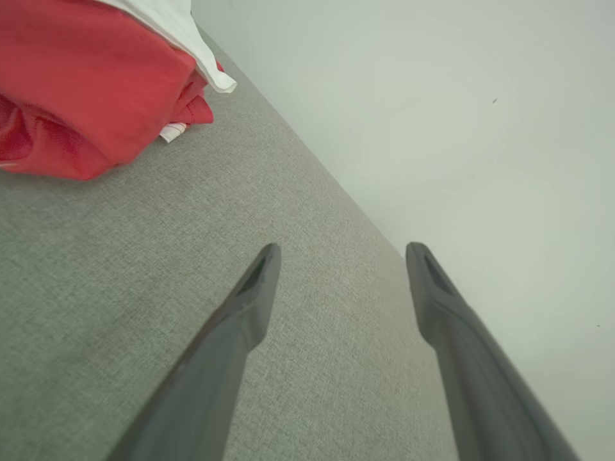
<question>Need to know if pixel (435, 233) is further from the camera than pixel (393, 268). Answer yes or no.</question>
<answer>Yes.</answer>
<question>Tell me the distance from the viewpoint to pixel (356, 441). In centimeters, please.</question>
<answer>21.0 centimetres.</answer>
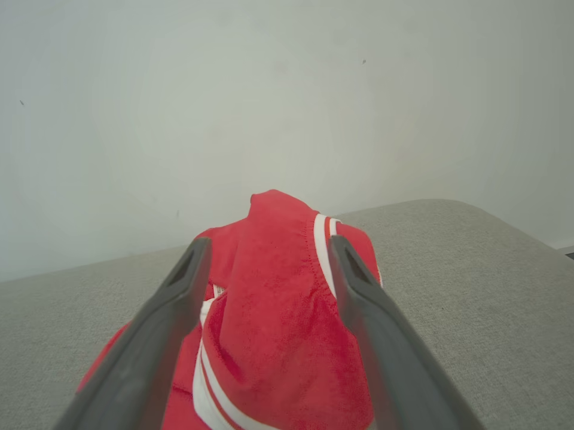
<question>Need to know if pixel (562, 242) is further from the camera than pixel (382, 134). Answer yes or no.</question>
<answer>Yes.</answer>
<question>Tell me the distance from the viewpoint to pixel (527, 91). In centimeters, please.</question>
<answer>55.9 centimetres.</answer>
